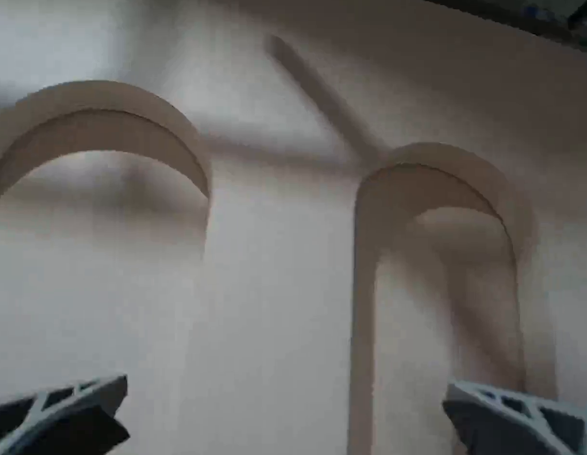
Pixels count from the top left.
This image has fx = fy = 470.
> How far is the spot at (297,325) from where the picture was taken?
The camera is separated from the spot at (297,325) by 1.45 m.
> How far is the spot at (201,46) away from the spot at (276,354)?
The straight-line distance between the spot at (201,46) and the spot at (276,354) is 1.17 m.
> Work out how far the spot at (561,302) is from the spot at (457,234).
The distance of the spot at (561,302) from the spot at (457,234) is about 0.48 m.
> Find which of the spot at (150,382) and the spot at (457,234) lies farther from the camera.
Ranking the spot at (150,382) and the spot at (457,234) by depth, the farther comes out as the spot at (457,234).
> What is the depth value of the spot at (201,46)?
The spot at (201,46) is at a depth of 1.76 m.
